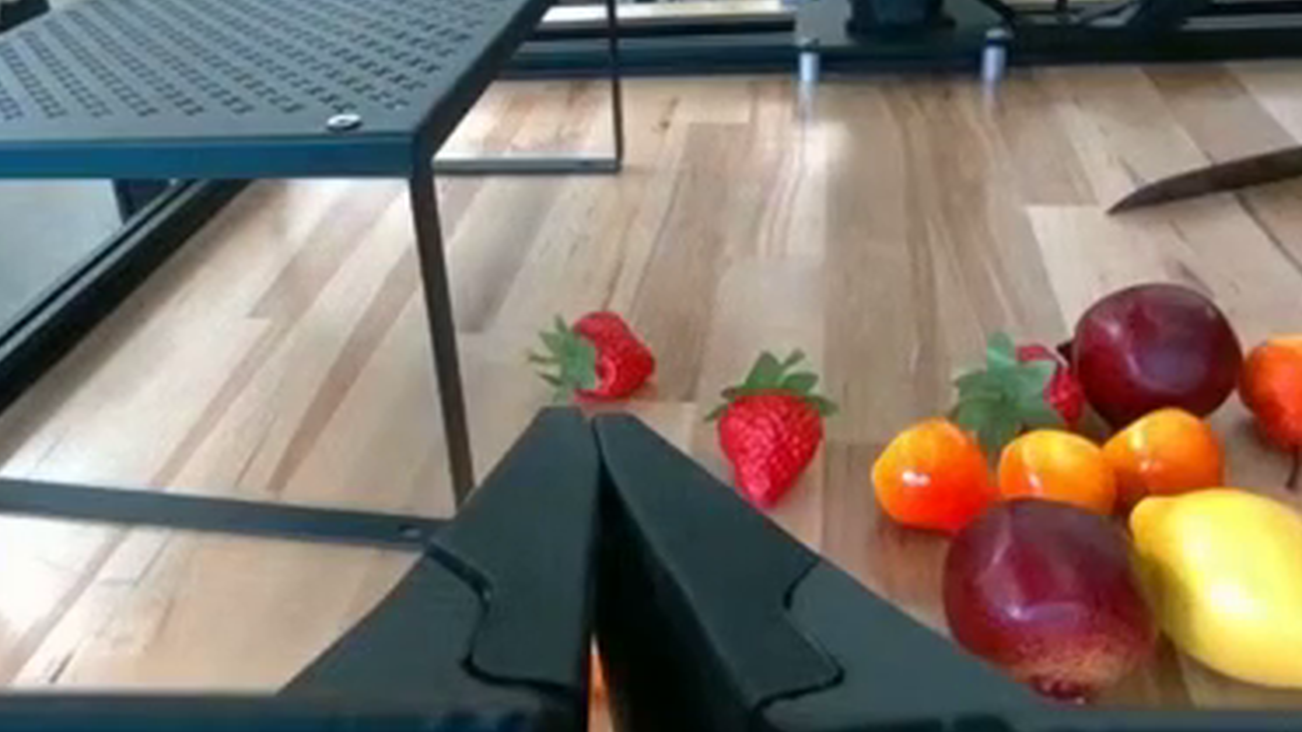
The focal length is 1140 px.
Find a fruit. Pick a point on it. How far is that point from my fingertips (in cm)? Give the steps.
Where the fingertips would meet: at (595, 485), depth ≈ 11.0 cm
Fruit: at (1247, 576), depth ≈ 27.0 cm
Forward = object depth - fingertip depth = 27.0 - 11.0 = 16.0 cm
Right of the fingertips ≈ 17.2 cm
Down from the fingertips ≈ 5.0 cm
Straight-line distance = √(forward² + right² + down²) = √(16.0² + 17.2² + 5.0²) = 24.0 cm
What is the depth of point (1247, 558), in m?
0.272
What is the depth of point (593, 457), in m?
0.094
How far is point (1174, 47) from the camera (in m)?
0.710
